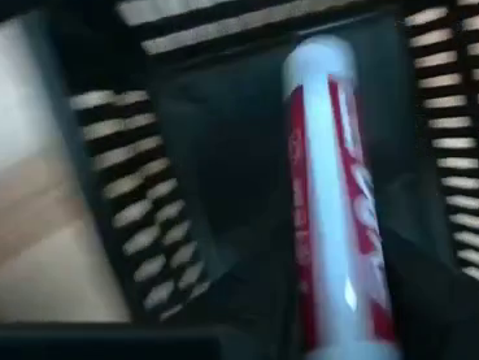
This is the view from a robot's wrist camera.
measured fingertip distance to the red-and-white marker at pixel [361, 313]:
1.7 inches.
